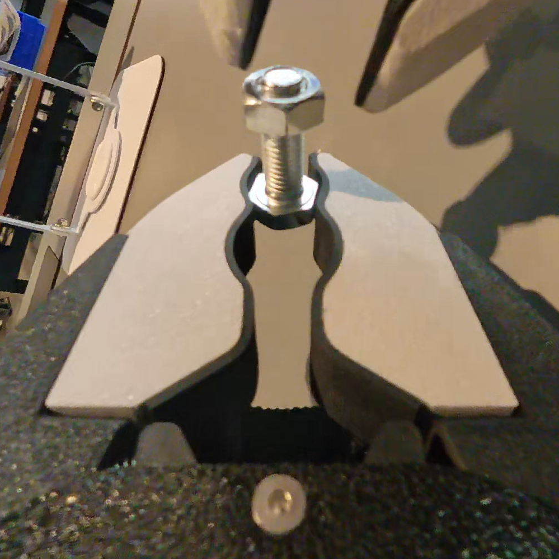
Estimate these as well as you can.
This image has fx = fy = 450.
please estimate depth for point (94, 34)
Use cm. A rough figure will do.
Roughly 187 cm.
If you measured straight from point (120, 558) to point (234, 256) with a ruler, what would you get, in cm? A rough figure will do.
Roughly 6 cm.
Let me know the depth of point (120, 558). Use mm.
Roughly 51 mm.
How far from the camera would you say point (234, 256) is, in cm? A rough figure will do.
Roughly 10 cm.
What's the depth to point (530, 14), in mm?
Roughly 116 mm.
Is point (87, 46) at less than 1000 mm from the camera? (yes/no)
No.
